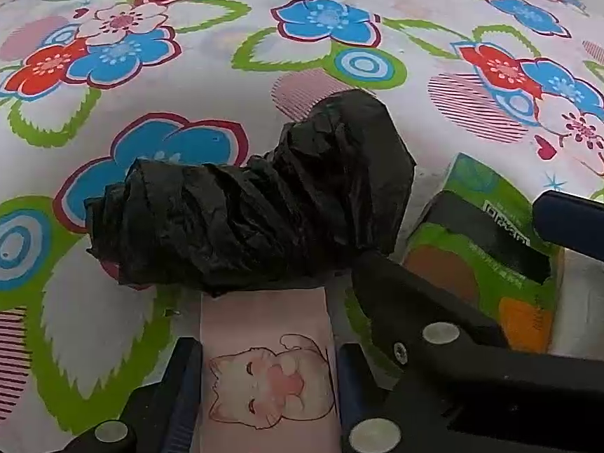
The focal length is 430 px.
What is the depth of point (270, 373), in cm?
11.6
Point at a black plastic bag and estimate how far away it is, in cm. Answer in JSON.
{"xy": [324, 198], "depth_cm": 12.9}
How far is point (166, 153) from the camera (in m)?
0.18
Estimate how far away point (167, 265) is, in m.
0.12
